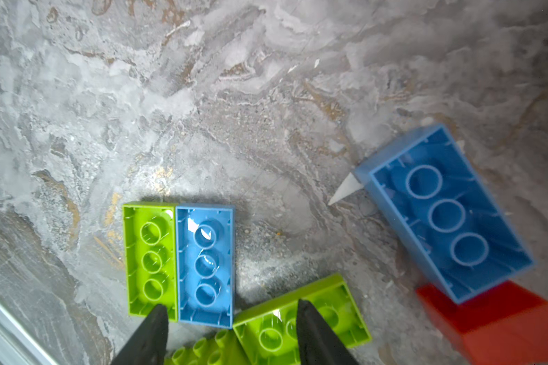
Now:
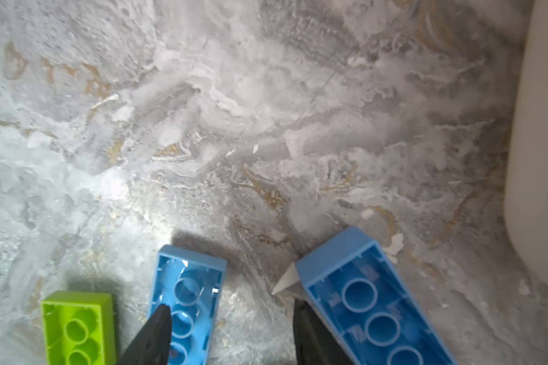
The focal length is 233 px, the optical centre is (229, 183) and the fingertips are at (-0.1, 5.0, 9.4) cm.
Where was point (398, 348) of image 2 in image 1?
[462, 235]
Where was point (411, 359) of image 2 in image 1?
[476, 246]
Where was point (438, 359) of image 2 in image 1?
[504, 248]
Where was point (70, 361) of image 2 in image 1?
[144, 261]
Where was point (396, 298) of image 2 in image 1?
[460, 193]
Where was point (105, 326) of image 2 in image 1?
[176, 232]
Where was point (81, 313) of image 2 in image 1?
[155, 219]
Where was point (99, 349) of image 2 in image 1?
[168, 253]
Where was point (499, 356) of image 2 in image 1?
out of view
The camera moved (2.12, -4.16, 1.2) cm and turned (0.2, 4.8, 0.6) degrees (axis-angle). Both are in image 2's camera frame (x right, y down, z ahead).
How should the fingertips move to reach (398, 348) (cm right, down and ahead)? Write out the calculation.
Match in image 1: (462, 235)
Lens distortion: small
Corrected for the turn = (462, 235) rotated by (-0.2, -4.8, -0.6) degrees = (427, 230)
Disparity in y = 230 - 348 = -118 px
Pixels from centre = 230 - 183 = 47 px
Depth = (focal length * move down - pixels from centre * move ahead) / disparity = (233 * (-4.16) - 47 * 1.2) / (-118) = (-969.28 - 56.4) / (-118) = -1025.68 / (-118) = 8.7 cm
Right of the camera ~ 6.4 cm
Down from the camera ~ 5.8 cm
From the fingertips = (right, down, depth) - fingertips = (6.4, 5.8, 8.7) - (-0.1, 5.0, 9.4) = (6.5, 0.8, -0.7) cm
Between the fingers? no
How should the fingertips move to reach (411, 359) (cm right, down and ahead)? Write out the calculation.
Match in image 1: (476, 246)
Lens distortion: small
Corrected for the turn = (476, 246) rotated by (-0.2, -4.8, -0.6) degrees = (439, 240)
Disparity in y = 240 - 359 = -119 px
Pixels from centre = 240 - 183 = 57 px
Depth = (focal length * move down - pixels from centre * move ahead) / disparity = (233 * (-4.16) - 57 * 1.2) / (-119) = (-969.28 - 68.4) / (-119) = -1037.68 / (-119) = 8.7 cm
Right of the camera ~ 6.9 cm
Down from the camera ~ 6.2 cm
From the fingertips = (right, down, depth) - fingertips = (6.9, 6.2, 8.7) - (-0.1, 5.0, 9.4) = (7.0, 1.2, -0.7) cm
Between the fingers? no
